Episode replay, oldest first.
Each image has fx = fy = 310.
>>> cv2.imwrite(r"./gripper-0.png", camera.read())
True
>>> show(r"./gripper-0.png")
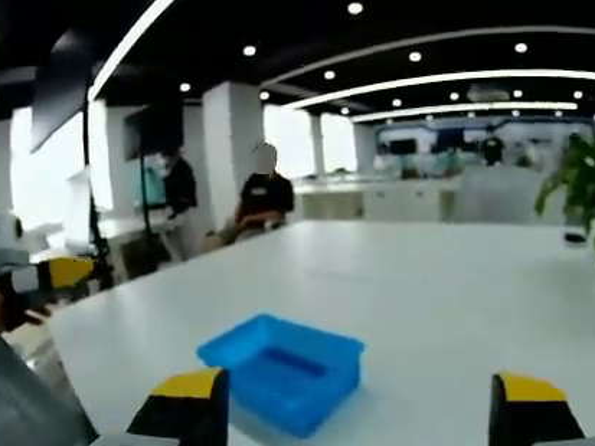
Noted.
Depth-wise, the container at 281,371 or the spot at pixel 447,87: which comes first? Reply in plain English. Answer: Between the spot at pixel 447,87 and the container at 281,371, the nearer to the camera turns out to be the container at 281,371.
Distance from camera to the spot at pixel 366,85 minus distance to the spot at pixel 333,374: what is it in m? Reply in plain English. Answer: Seen from the camera, the spot at pixel 366,85 lies further off than the spot at pixel 333,374 by about 4.57 m.
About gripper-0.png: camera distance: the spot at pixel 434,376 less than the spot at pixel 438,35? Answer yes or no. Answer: yes
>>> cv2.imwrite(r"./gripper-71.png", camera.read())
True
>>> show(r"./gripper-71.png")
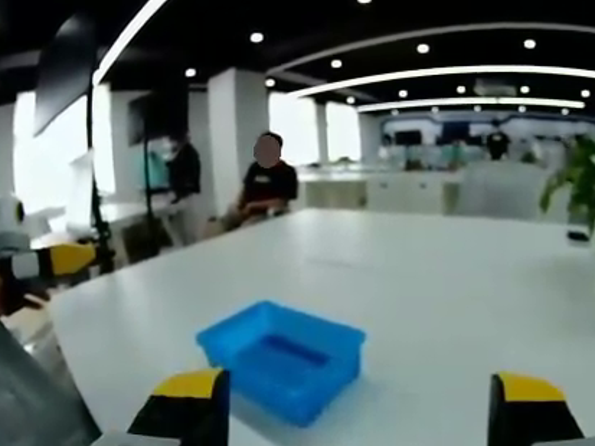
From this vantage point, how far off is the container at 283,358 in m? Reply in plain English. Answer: The container at 283,358 appears at a camera distance of 0.36 m.
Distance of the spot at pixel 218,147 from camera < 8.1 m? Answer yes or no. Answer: yes
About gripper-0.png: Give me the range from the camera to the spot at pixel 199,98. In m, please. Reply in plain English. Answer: Relative to the camera, the spot at pixel 199,98 sits at a depth of 4.56 m.
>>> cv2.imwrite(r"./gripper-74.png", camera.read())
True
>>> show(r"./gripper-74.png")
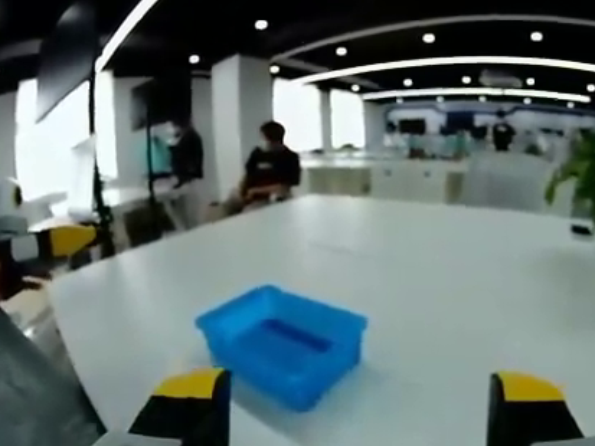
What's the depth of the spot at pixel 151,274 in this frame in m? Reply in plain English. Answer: Seen from the camera, the spot at pixel 151,274 lies at a depth of 0.63 m.
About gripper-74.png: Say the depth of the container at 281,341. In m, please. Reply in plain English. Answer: The container at 281,341 has a depth from the camera of 0.37 m.
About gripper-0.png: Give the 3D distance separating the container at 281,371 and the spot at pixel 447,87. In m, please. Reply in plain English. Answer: The vector from the container at 281,371 to the spot at pixel 447,87 has a length of 5.46 m.
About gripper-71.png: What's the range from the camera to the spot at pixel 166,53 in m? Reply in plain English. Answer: The picture puts the spot at pixel 166,53 at a depth of 3.35 m.
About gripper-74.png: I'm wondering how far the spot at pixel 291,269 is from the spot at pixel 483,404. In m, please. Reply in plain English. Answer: The vector from the spot at pixel 483,404 to the spot at pixel 291,269 has a length of 0.44 m.
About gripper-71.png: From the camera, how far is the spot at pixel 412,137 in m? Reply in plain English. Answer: The distance between the lens and the spot at pixel 412,137 is 5.08 m.
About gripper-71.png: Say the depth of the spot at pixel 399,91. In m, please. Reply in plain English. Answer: Judging by eye, the spot at pixel 399,91 is 4.96 m from the camera.
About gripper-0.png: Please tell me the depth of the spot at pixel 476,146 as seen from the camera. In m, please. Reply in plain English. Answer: The distance between the lens and the spot at pixel 476,146 is 4.45 m.
